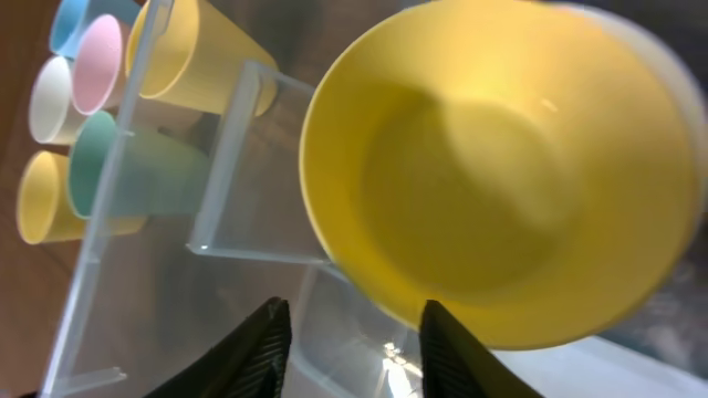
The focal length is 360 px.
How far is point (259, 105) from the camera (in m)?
0.157
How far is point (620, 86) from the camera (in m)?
0.119
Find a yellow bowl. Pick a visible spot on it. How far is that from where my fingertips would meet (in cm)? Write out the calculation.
Where the fingertips would meet: pixel (350, 329), depth ~ 9.5 cm
Yellow bowl: pixel (500, 176), depth ~ 14.8 cm
Ahead = object depth - fingertip depth = 14.8 - 9.5 = 5.3 cm
Right of the fingertips ~ 6.2 cm
Down from the fingertips ~ -4.4 cm
Straight-line distance = sqrt(ahead**2 + right**2 + down**2) = sqrt(5.3**2 + 6.2**2 + (-4.4)**2) = 9.3 cm
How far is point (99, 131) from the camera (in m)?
0.263
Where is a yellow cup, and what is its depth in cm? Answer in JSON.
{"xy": [202, 49], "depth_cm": 22.4}
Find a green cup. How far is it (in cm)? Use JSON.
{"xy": [163, 171], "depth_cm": 27.6}
